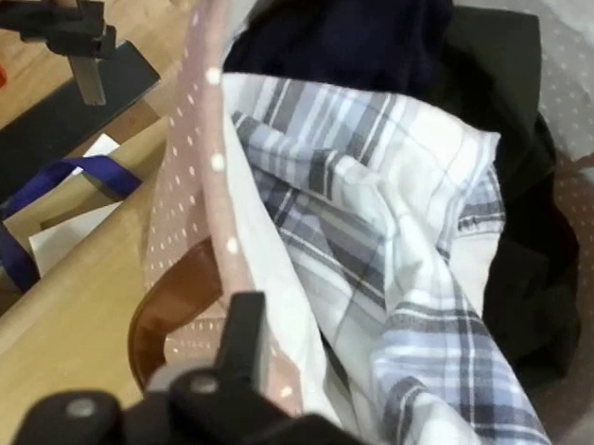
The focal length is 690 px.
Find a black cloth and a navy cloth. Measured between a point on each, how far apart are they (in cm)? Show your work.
Black cloth: pixel (527, 306), depth ~ 51.7 cm
Navy cloth: pixel (343, 32), depth ~ 37.1 cm
Offset across the image ~ 21.2 cm
Depth offset = 51.7 - 37.1 = 14.6 cm
Distance = sqrt(offset across the image**2 + depth offset**2) = sqrt(21.2**2 + 14.6**2) = 25.7 cm
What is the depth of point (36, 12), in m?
0.416
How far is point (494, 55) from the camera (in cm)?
49.5
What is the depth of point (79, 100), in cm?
96.1
